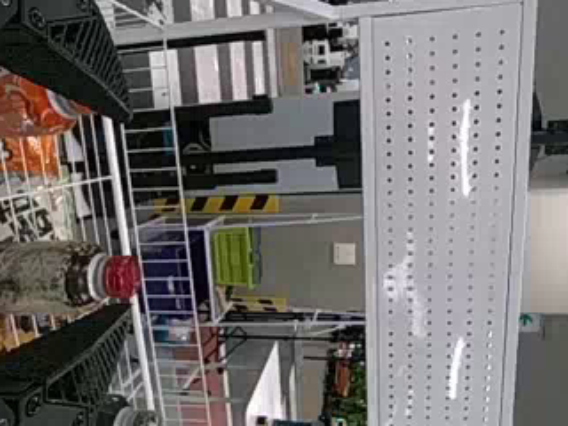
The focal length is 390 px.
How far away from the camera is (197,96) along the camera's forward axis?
216.8cm

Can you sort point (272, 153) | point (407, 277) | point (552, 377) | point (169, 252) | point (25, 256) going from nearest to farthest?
1. point (25, 256)
2. point (407, 277)
3. point (272, 153)
4. point (169, 252)
5. point (552, 377)

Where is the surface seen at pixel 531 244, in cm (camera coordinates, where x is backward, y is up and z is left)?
(-203.5, -16.5, -131.7)

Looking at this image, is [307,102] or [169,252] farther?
[307,102]

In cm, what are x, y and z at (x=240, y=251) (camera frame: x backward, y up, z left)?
(-199.2, -19.7, 22.5)

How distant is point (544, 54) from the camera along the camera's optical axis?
267.2 cm

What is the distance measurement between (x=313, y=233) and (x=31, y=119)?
6.608ft

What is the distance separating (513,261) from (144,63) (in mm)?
2012

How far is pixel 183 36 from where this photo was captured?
492mm

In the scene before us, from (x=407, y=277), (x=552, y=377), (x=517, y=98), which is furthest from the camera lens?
(x=552, y=377)

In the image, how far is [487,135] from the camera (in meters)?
0.449

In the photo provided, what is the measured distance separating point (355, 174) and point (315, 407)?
374.5 centimetres

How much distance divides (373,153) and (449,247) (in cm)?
15.4

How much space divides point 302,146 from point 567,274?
166.1 centimetres

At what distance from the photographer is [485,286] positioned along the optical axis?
489 millimetres

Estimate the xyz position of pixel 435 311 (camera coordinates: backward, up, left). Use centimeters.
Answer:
(-50.5, -13.0, -19.9)

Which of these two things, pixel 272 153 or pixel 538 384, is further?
pixel 538 384

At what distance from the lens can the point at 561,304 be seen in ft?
6.754

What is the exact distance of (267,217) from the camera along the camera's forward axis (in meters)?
2.272

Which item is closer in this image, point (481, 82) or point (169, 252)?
point (481, 82)

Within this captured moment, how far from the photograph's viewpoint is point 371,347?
0.527 meters

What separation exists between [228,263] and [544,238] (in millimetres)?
1669

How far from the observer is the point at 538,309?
6.851 feet
